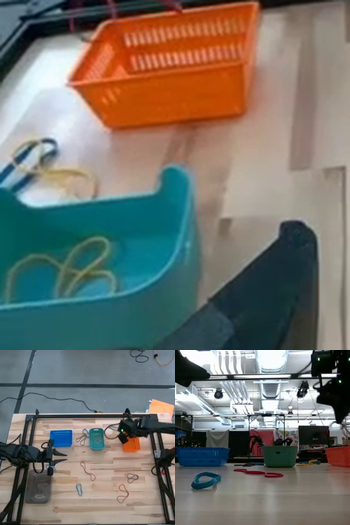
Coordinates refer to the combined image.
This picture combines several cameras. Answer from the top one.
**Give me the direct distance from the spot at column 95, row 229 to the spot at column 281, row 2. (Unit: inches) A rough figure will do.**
14 inches

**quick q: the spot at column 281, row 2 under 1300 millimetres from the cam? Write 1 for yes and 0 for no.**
1

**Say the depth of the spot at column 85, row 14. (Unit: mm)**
739 millimetres

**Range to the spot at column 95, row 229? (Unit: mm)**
441 millimetres

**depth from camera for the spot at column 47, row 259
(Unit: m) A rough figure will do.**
0.45 metres

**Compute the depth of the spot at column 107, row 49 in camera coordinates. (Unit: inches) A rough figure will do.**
24 inches

